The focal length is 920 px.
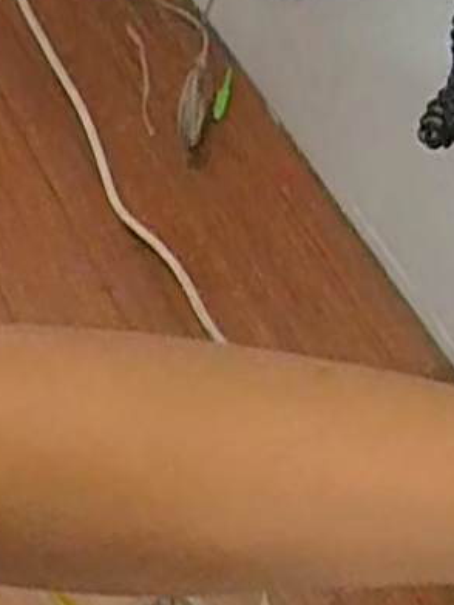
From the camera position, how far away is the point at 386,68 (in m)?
0.627

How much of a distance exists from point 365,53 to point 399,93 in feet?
0.116

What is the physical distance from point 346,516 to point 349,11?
1.536 feet

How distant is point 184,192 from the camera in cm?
83.5

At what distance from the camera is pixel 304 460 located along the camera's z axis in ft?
0.736

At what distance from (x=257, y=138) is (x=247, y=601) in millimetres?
402

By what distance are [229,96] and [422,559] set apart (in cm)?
64.3

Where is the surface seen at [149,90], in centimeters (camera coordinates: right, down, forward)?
(-7.2, -19.5, 86.3)

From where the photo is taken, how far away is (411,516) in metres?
0.224

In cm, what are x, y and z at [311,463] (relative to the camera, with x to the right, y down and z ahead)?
(2.1, 4.0, 22.5)

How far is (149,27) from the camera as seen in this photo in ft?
2.919

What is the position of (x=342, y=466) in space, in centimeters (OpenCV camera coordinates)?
(2.8, 4.0, 22.4)

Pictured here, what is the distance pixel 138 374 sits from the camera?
0.781ft

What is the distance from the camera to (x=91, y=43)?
0.937 m

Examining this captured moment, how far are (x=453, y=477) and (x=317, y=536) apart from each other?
0.121 feet

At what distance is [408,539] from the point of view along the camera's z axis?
227mm

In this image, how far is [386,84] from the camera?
2.084 ft
